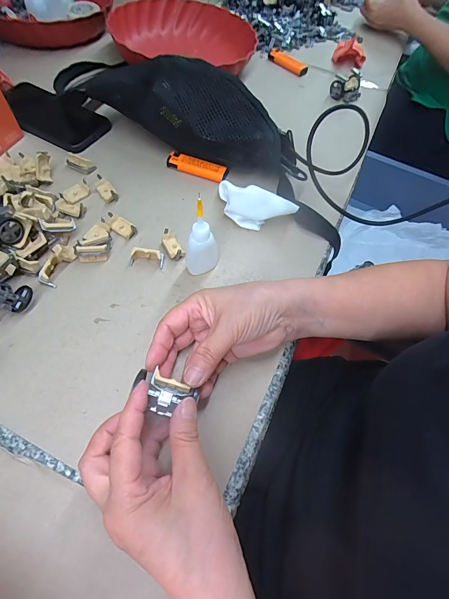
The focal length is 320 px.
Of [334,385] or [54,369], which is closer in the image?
[54,369]

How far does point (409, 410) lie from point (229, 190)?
293 millimetres

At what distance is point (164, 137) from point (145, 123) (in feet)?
0.096

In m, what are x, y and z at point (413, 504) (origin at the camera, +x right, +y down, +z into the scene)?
(0.101, 0.109, 0.171)

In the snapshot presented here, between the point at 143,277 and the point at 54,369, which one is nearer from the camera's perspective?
the point at 54,369

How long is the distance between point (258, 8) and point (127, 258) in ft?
2.302

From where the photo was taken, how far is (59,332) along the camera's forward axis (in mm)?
309

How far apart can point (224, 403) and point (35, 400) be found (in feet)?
0.534

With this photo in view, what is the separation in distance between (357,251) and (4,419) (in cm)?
68.7

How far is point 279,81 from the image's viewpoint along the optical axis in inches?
23.38

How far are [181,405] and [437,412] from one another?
0.508ft

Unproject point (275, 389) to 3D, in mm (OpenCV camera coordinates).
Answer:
(47, 83, 299)

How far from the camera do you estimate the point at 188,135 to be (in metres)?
0.406

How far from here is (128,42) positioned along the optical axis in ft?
1.932

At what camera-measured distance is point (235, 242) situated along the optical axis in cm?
38.4

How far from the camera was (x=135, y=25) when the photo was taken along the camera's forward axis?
0.599 metres

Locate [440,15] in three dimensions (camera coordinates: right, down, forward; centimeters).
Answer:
(48.3, -63.4, 71.7)

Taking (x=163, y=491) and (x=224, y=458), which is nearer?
(x=163, y=491)

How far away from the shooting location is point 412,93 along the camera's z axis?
0.754 m

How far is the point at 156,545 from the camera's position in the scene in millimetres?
170

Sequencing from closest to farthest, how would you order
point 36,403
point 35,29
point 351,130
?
point 36,403, point 351,130, point 35,29

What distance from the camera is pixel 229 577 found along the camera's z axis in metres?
0.171

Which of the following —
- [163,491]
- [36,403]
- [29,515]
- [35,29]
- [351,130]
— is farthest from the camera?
[35,29]
